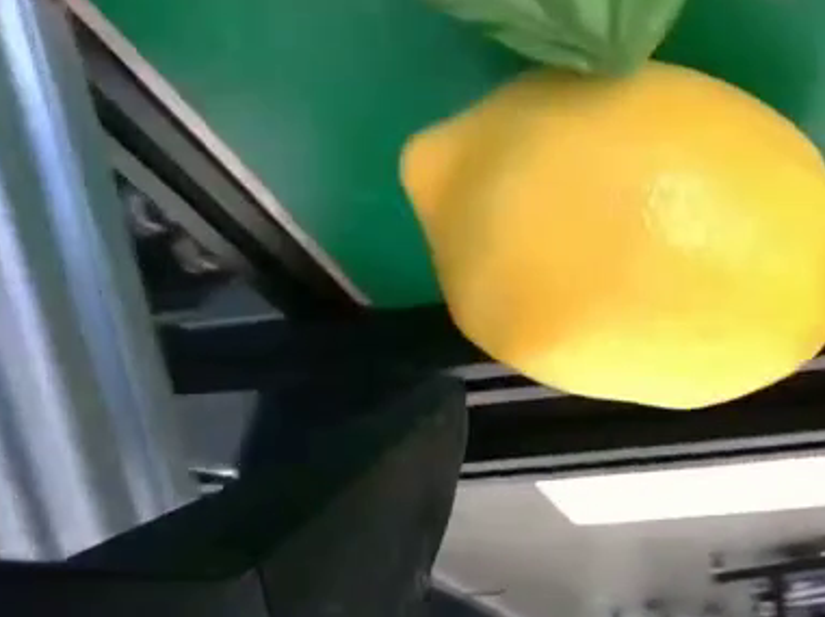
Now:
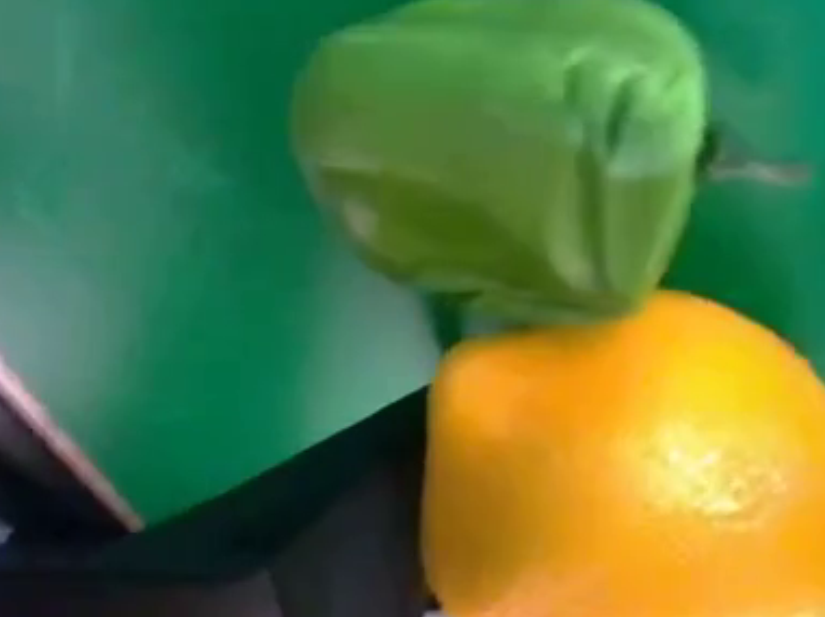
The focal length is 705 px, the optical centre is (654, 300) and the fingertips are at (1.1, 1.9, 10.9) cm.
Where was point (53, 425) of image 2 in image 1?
[292, 222]
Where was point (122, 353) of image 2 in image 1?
[327, 157]
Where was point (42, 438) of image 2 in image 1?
[288, 232]
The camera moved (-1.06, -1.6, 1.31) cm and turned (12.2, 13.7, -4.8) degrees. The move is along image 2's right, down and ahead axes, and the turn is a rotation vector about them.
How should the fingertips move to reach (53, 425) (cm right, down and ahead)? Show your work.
Same point in image 1: (292, 222)
Lens distortion: small
With the camera's turn undone = (292, 222) rotated by (-12.2, -13.7, 4.8) degrees = (50, 330)
Shift in y = 330 - 425 = -95 px
Pixels from centre = 330 - 300 = 30 px
Depth = (focal length * move down - pixels from centre * move ahead) / shift = (705 * (-1.6) - 30 * 1.31) / (-95) = (-1128 - 39.3) / (-95) = -1167.3 / (-95) = 12.3 cm
Right of the camera ≈ -10.7 cm
Down from the camera ≈ 2.2 cm
Offset = (right, down, depth) - fingertips = (-10.7, 2.2, 12.3) - (1.1, 1.9, 10.9) = (-11.8, 0.3, 1.4) cm
Between the fingers? no
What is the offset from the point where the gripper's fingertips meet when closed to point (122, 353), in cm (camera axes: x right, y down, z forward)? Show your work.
Same point in image 1: (327, 157)
Lens distortion: small
With the camera's turn undone = (327, 157) rotated by (-12.2, -13.7, 4.8) degrees = (114, 262)
Shift in y = 262 - 353 = -91 px
Pixels from centre = 262 - 300 = -38 px
Depth = (focal length * move down - pixels from centre * move ahead) / shift = (705 * (-1.6) - (-38) * 1.31) / (-91) = (-1128 - (-49.78)) / (-91) = -1078.22 / (-91) = 11.8 cm
Right of the camera = (x - centre x) * depth / focal length = (122 - 654) * 11.8 / 705 = -8.9 cm
Down from the camera = (y - centre y) * depth / focal length = (353 - 300) * 11.8 / 705 = 0.9 cm
Offset = (right, down, depth) - fingertips = (-8.9, 0.9, 11.8) - (1.1, 1.9, 10.9) = (-10.0, -1.0, 0.9) cm
Between the fingers? no
